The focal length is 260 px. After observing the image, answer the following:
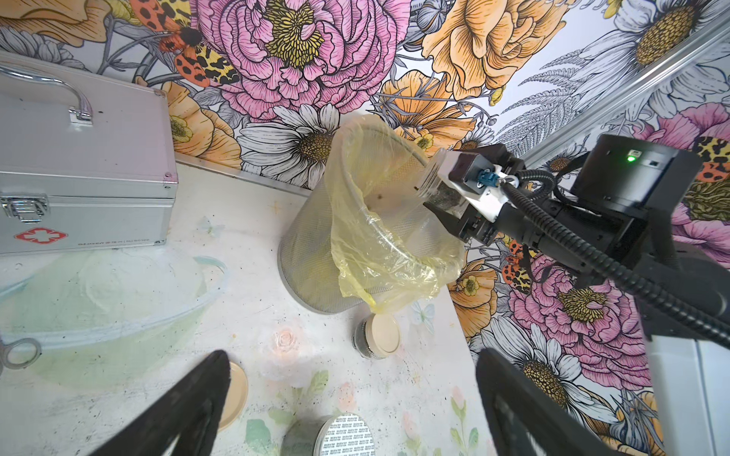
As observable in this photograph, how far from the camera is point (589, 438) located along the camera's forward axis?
0.058 meters

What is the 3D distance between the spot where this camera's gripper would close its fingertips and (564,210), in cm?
30.4

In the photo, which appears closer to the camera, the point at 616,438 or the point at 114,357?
the point at 114,357

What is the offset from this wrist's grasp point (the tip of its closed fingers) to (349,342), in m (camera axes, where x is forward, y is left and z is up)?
(0.428, 0.017, -0.182)

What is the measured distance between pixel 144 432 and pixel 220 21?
1.516ft

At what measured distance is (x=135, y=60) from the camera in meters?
0.383

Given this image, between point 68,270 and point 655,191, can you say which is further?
point 68,270

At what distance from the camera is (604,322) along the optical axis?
59.2cm

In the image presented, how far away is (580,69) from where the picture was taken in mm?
569

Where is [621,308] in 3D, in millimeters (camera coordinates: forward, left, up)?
(576, -595, -186)

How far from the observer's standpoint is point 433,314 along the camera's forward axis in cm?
72.9

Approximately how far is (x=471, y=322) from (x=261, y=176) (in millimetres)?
757

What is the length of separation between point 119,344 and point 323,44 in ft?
1.627

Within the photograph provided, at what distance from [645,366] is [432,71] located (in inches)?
28.33

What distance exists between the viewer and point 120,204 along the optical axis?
1.013ft

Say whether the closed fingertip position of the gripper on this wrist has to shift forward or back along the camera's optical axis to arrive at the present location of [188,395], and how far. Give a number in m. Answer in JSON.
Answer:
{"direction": "back", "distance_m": 0.022}

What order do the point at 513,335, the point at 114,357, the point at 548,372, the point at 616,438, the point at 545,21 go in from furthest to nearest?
the point at 513,335 > the point at 548,372 > the point at 616,438 > the point at 545,21 > the point at 114,357

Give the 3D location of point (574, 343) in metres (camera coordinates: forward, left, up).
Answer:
(0.625, -0.533, -0.282)

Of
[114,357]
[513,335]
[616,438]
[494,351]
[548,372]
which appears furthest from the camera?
[513,335]

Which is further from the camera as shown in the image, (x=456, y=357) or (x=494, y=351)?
(x=456, y=357)

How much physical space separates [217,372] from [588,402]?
2.760 ft

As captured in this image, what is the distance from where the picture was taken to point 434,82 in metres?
0.518

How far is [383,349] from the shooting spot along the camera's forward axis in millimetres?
475

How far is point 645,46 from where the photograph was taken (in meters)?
0.553

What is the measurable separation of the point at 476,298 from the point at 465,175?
68.9 cm

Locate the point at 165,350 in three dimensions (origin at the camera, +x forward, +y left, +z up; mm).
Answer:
(349, 262, -167)

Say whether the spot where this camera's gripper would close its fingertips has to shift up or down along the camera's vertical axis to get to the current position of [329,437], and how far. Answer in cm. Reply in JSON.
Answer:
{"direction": "down", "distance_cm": 19.8}
